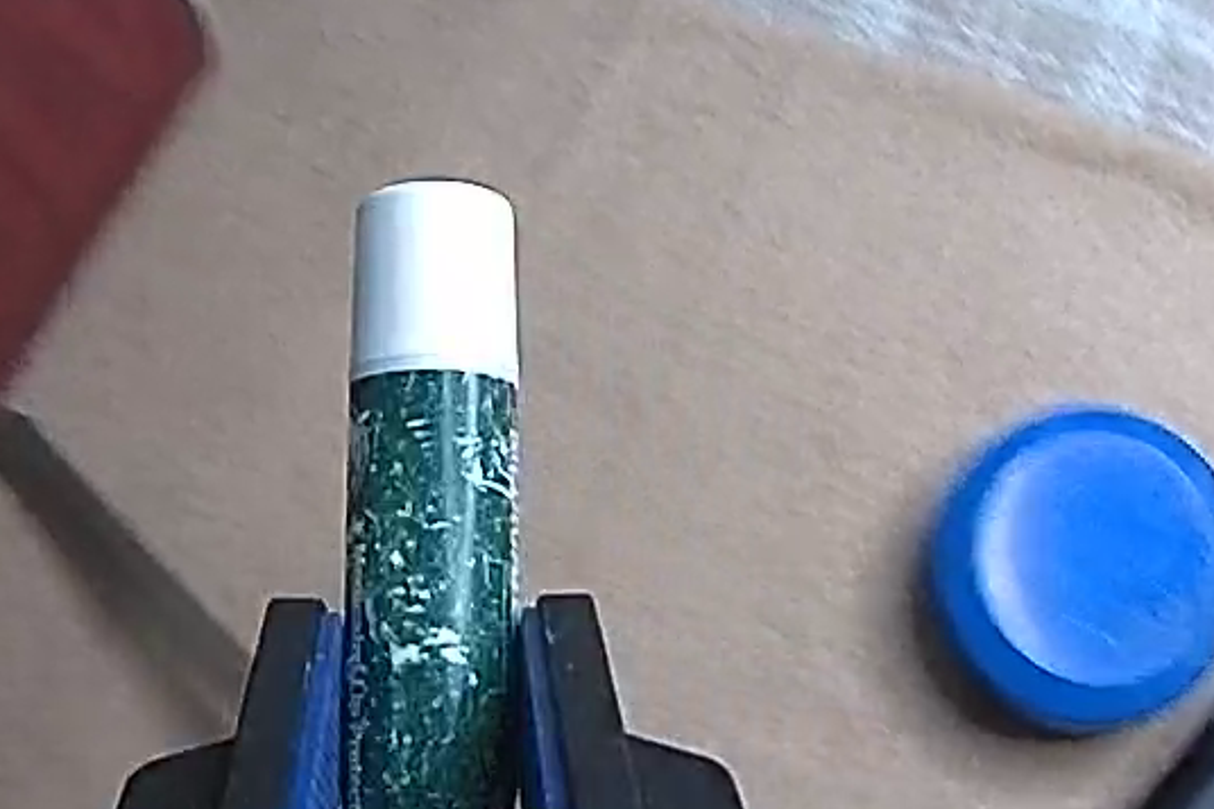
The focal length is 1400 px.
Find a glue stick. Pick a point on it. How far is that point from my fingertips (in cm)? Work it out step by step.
Where the fingertips would meet: pixel (437, 661), depth ≈ 12.9 cm
Glue stick: pixel (426, 542), depth ≈ 11.8 cm
Ahead = object depth - fingertip depth = 11.8 - 12.9 = -1.1 cm
Right of the fingertips ≈ -0.1 cm
Down from the fingertips ≈ -1.4 cm
Straight-line distance = √(ahead² + right² + down²) = √((-1.1)² + (-0.1)² + (-1.4)²) = 1.8 cm
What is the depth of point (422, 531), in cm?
11.9
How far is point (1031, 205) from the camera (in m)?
0.228
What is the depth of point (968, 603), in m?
0.187
